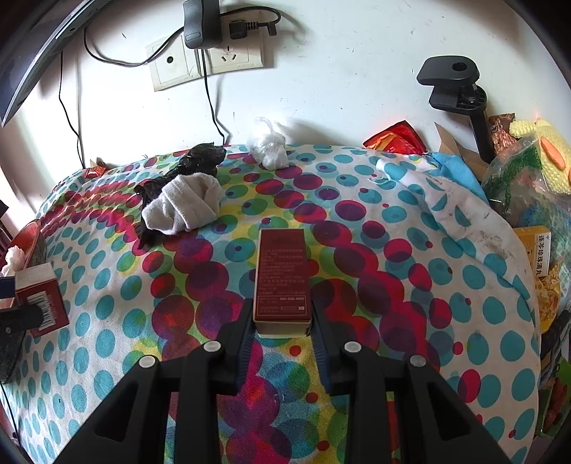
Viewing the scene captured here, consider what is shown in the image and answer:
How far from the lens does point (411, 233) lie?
163 mm

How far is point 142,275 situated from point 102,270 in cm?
6.1

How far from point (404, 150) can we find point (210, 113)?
28.5cm

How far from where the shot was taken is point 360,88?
21.3cm

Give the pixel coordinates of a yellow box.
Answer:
(535, 249)

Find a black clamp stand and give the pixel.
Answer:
[453,81]

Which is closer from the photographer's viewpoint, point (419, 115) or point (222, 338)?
point (222, 338)

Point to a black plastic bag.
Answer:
(200,160)

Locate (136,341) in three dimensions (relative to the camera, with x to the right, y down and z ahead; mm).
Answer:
(-102, 67, 120)

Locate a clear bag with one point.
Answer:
(268, 146)

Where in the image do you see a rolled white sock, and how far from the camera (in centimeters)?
(186, 210), 15.8 centimeters

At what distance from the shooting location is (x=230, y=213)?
0.196 m

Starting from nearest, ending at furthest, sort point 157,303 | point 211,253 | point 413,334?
point 413,334 < point 157,303 < point 211,253

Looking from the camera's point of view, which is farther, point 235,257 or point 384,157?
point 384,157

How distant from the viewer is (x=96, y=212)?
0.765ft

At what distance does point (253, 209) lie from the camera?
0.198 meters

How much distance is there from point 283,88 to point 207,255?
0.229m

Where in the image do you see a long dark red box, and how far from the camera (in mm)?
[282, 271], 116 mm

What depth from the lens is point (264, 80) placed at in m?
0.223

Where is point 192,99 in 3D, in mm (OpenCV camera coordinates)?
(-128, -212, 246)

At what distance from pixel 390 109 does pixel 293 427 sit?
34.1cm

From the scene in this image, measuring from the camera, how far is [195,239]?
179 millimetres

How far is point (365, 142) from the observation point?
0.271 meters
